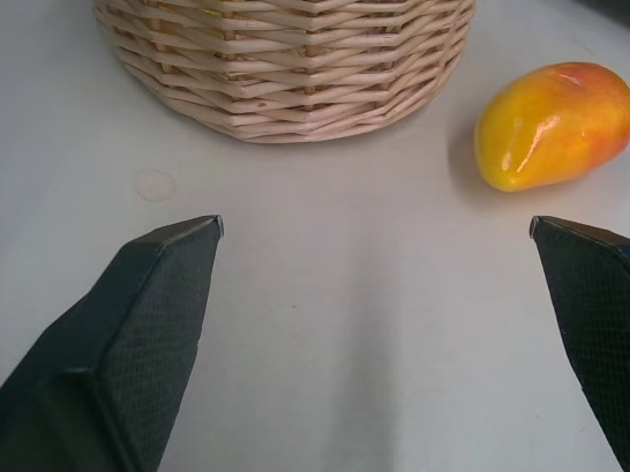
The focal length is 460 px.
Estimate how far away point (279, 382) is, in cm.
15.4
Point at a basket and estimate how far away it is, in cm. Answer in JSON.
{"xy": [289, 34], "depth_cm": 17.2}
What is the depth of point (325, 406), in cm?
15.3
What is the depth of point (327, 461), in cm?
14.2
